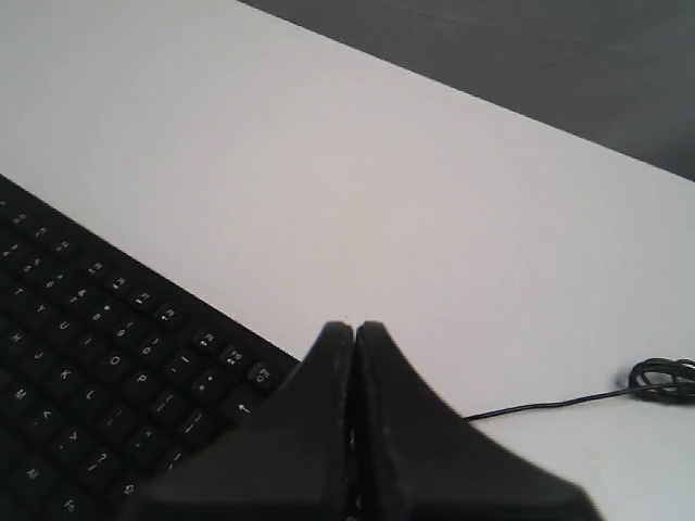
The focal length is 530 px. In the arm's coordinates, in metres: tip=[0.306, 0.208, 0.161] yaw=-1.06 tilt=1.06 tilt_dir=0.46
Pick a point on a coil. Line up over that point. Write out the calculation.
Coil: at (662, 380)
Spot straight below the gripper: below the image
Gap right in the image ≈ 0.219 m
Gap up in the image ≈ 0.101 m
Image right, in the arm's axes = (cos(yaw), sin(yaw)) = (cos(-1.06), sin(-1.06)) = (0.489, -0.872)
Image up, in the arm's axes = (-sin(yaw), cos(yaw)) = (0.872, 0.489)
Move = gap right × image right + gap up × image up = 0.219 × (0.489, -0.872) + 0.101 × (0.872, 0.489) = (0.195, -0.142) m
Target = tip + move = (0.306, 0.208) + (0.195, -0.142) = (0.501, 0.066) m
Length of the move = √(0.195² + (-0.142)²) = 0.241 m
Lined up already (within 0.02 m)? 0.241 ≥ 0.02, so no
